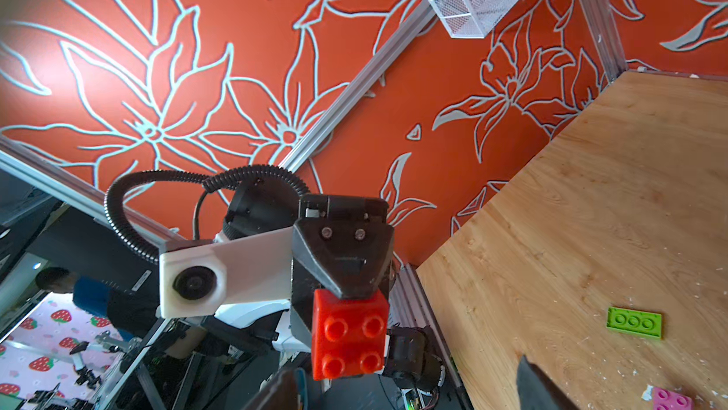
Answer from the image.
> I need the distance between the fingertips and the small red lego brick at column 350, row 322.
Roughly 39 mm
